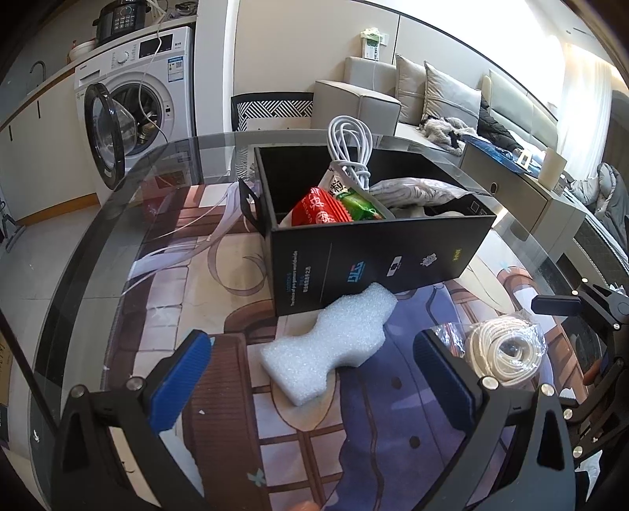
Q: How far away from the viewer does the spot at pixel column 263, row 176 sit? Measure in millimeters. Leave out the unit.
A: 147
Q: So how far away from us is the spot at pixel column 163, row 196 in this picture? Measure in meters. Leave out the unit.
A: 0.260
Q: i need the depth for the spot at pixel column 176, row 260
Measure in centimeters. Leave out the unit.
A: 18.7
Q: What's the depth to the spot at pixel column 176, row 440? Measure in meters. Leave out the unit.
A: 0.092
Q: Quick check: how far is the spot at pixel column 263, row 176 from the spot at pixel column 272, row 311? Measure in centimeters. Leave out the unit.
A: 9.2
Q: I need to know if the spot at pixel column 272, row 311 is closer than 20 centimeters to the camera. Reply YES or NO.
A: YES.
